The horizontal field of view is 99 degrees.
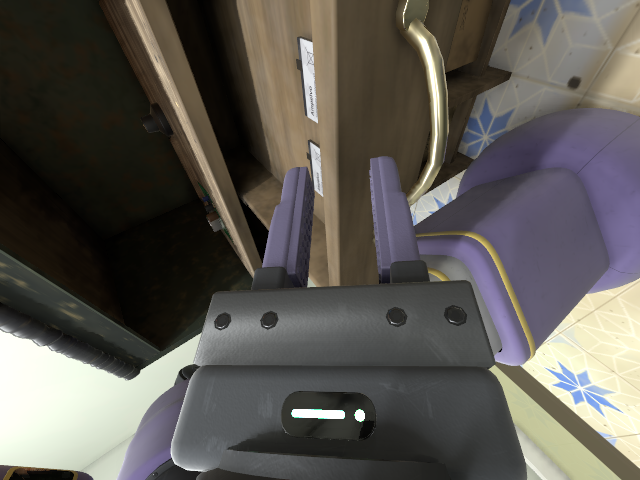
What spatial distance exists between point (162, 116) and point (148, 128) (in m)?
0.037

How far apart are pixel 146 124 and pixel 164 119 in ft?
0.114

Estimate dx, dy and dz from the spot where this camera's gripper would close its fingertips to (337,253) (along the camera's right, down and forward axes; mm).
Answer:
(4, 39, 78)

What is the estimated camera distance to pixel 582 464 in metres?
1.162

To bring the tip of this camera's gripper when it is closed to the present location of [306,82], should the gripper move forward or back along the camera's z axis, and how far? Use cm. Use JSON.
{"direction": "forward", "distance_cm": 11.4}

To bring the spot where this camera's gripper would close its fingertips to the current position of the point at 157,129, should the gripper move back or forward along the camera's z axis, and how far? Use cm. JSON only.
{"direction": "forward", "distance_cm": 39.3}

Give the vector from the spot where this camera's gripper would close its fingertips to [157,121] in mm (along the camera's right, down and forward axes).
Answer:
(-308, -188, 378)

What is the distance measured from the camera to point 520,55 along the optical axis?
67.3 cm

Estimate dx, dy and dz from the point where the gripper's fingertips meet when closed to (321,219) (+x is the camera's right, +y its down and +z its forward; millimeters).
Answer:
(-7, 2, 247)

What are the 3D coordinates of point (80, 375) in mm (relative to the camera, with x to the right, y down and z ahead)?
(-901, 510, 1035)

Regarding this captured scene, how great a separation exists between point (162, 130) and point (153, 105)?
0.140ft

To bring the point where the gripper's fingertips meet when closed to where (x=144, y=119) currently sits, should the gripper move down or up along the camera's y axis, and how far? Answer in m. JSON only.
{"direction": "up", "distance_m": 0.191}

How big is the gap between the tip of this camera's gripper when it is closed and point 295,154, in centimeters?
23.1

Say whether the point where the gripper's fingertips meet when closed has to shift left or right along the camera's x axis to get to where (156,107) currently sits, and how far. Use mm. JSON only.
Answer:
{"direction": "left", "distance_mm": 306}

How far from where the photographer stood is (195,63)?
400 millimetres

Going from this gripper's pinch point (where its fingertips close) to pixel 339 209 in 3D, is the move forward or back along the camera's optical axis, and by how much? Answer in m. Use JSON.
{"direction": "forward", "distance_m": 0.044}

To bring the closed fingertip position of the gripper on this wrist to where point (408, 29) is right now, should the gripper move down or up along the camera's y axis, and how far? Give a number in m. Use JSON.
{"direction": "up", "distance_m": 0.058}

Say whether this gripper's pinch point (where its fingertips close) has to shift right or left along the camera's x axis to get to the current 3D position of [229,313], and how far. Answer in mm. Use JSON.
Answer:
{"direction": "left", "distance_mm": 34}

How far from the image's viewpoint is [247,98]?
38.2 cm

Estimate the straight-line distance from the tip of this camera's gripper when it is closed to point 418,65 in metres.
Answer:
0.070
